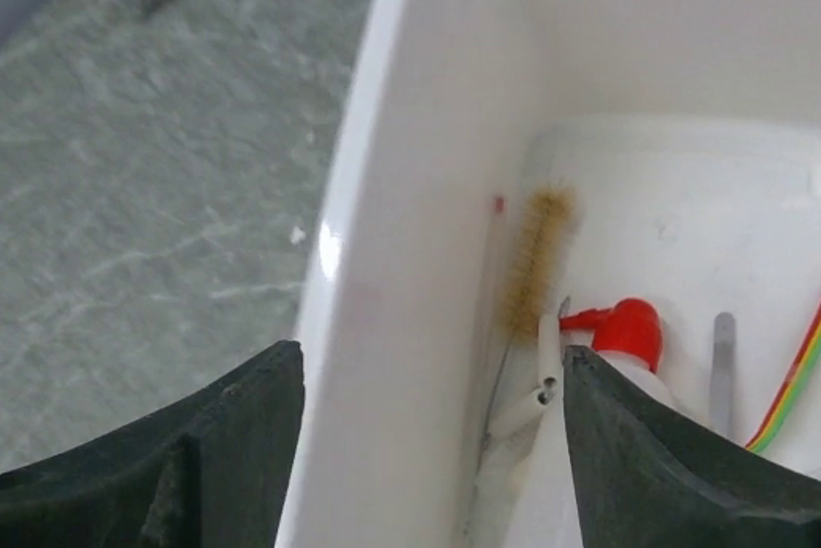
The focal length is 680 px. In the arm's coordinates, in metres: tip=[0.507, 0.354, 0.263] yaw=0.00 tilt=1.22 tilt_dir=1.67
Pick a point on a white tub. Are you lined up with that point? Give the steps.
White tub: at (798, 71)
Going straight down, the gripper lands at: (538, 436)
Offset right in the picture ≈ 0.134 m
Offset up in the picture ≈ 0.171 m
Picture right, in the arm's axes = (cos(yaw), sin(yaw)) = (cos(0.00), sin(0.00)) = (1.000, 0.000)
Picture up, in the arm's axes = (-sin(yaw), cos(yaw)) = (0.000, 1.000)
Move = offset right × picture right + offset up × picture up = 0.134 × (1.000, 0.000) + 0.171 × (0.000, 1.000) = (0.134, 0.171) m
Goal = tip + move = (0.507, 0.354) + (0.134, 0.171) = (0.641, 0.525) m
Length of the move = √(0.134² + 0.171²) = 0.217 m
Lined up (within 0.02 m)? 0.217 ≥ 0.02, so no
